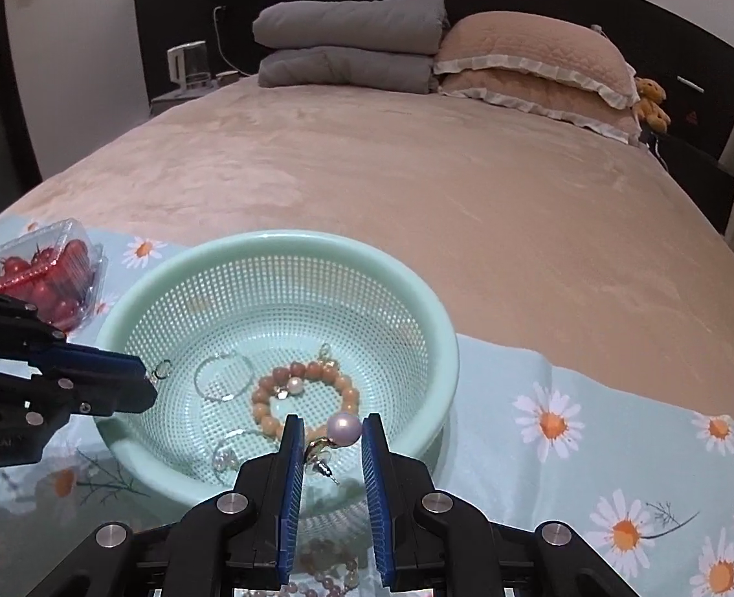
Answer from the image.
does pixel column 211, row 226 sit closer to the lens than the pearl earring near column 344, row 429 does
no

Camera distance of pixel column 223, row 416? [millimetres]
approximately 250 mm

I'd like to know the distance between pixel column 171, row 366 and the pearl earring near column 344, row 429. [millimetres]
approximately 191 mm

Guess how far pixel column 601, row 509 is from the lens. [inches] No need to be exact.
approximately 8 in

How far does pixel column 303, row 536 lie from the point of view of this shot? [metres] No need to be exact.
approximately 0.20 m

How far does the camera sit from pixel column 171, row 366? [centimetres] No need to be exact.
approximately 26 cm

